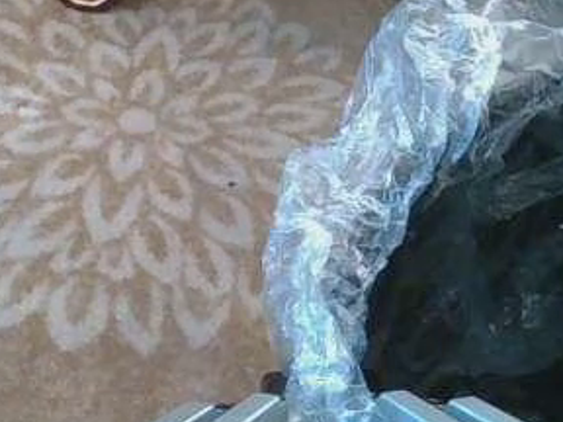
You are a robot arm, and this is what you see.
1. How far from the camera would you say the surface at (112, 202) is? Measure in mm. Number only.
609
2. How much depth separates the surface at (147, 98) from the surface at (329, 38)? Measure in mm. Number only.
104
3. For the log: distance between the surface at (112, 202) and the surface at (147, 98)? Measure in mm. Number only.
126
